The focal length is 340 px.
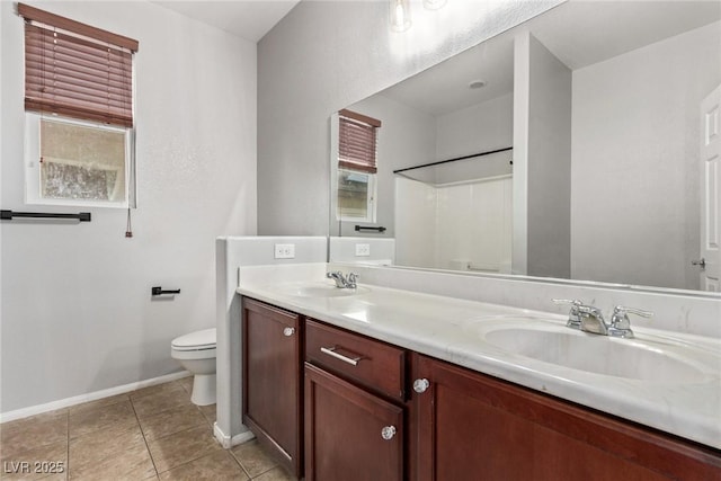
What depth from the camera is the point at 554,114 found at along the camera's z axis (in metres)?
1.20

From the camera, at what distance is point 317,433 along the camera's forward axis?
1269mm

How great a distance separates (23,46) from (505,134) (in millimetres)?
2802

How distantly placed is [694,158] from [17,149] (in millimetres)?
3185

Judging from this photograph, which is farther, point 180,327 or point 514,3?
point 180,327

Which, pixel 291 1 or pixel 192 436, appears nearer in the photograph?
pixel 192 436

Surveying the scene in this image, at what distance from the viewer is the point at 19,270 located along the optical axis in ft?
6.82

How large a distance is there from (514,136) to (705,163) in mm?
558

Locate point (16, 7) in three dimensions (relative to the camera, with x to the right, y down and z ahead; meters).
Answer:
(-2.04, -1.38, 2.04)

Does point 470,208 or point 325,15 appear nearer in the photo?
point 470,208

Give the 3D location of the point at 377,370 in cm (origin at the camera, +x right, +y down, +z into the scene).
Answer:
(5, 38, 100)

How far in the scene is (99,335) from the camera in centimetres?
234

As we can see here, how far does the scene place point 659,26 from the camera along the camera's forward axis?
994 mm

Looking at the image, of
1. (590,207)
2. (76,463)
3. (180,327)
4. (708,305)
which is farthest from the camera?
(180,327)

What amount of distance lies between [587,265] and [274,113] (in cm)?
251

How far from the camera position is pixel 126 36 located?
7.91 feet

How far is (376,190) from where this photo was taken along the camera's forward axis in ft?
6.50

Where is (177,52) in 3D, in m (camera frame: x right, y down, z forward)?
(-1.39, -1.43, 2.62)

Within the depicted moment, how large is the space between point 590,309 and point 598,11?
0.96m

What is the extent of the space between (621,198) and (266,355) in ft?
4.91

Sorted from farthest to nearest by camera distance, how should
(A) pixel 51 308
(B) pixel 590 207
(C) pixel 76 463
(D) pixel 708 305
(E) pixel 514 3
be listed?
(A) pixel 51 308 → (C) pixel 76 463 → (E) pixel 514 3 → (B) pixel 590 207 → (D) pixel 708 305

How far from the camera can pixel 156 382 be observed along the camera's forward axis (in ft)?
8.34

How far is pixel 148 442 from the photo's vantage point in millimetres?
1823
